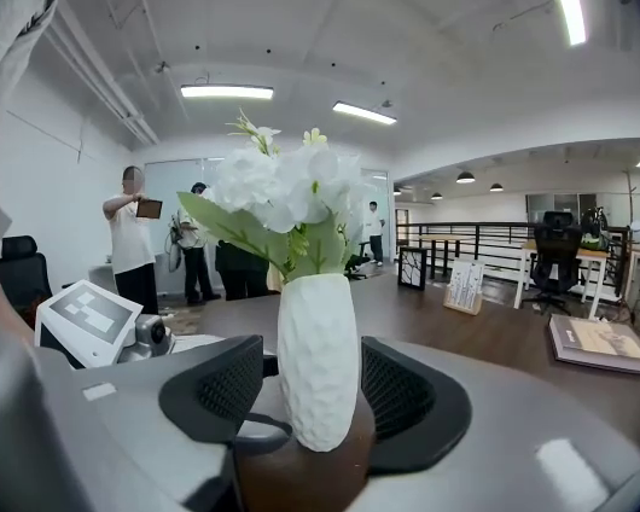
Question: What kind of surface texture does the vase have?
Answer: A dimpled, faceted texture.

Question: When you look at this picture and think about how far things are from the camera, which would you say is nearer, the point at (289,272) or the point at (342,82)? Tell me briefly.
Answer: It's the point at (289,272).

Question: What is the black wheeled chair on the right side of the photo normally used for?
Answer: It is normally used for sitting on, typically while working at a desk.

Question: Estimate the camera's range to the point at (216,291). Use m. Tell me briefly.
Answer: Estimated at 2.9 m.

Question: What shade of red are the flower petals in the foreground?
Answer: The petals are white, not red.

Question: Need depth of the point at (252,312) from the camera. Use m. Tell me briefly.
Answer: It's about 0.5 m away.

Question: Which of the point at (269,76) or the vase located at (318,355) is the shorter distance from the camera? Tell me briefly.
Answer: The vase located at (318,355) is nearer.

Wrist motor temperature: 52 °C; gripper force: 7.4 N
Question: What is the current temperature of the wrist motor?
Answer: 52 °C.

